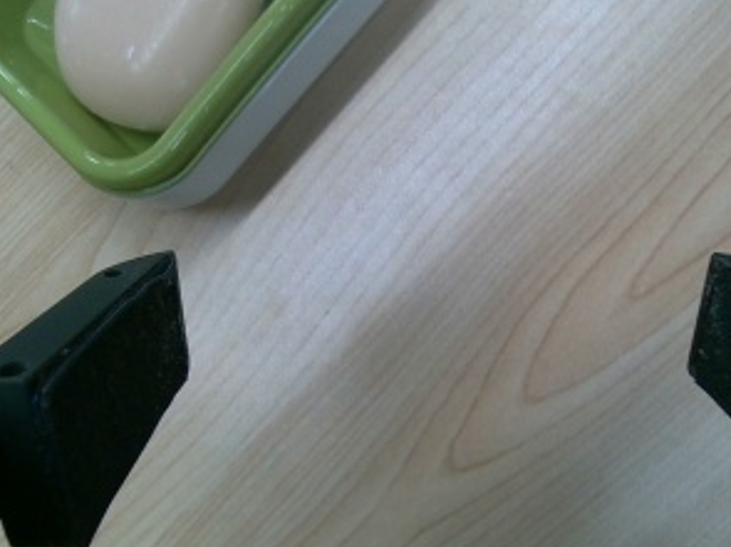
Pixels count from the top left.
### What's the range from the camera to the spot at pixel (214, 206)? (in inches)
It's 6.6 in away.

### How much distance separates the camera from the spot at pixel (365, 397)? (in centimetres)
15.5 cm.

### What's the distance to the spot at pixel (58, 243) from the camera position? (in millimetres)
Roughly 179 mm.

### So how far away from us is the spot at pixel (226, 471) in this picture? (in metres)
I'd say 0.163 m.

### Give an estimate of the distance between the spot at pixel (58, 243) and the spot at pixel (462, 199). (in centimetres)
~13.2 cm

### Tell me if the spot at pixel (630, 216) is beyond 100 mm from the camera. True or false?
True.

